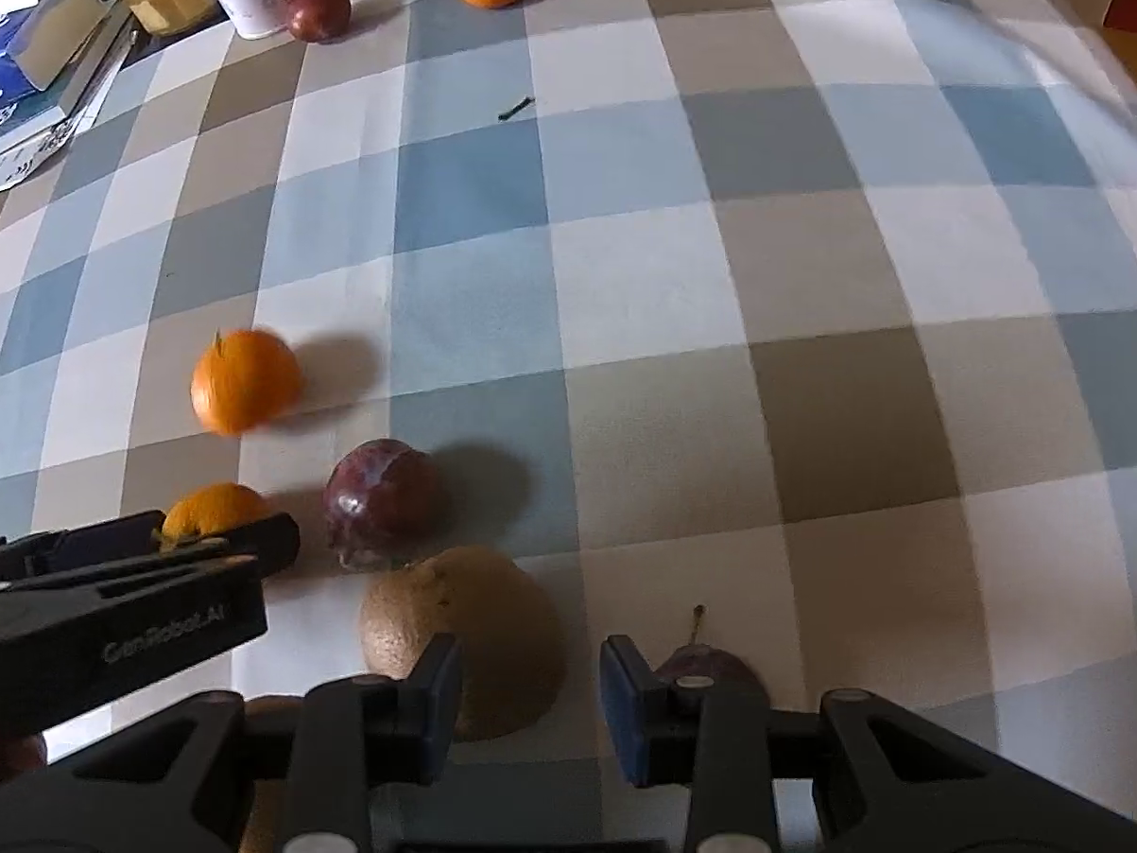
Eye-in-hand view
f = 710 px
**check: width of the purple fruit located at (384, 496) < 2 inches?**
yes

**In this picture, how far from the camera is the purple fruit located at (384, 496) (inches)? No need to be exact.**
8 inches

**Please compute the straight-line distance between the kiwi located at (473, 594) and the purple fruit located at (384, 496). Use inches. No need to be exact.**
2 inches

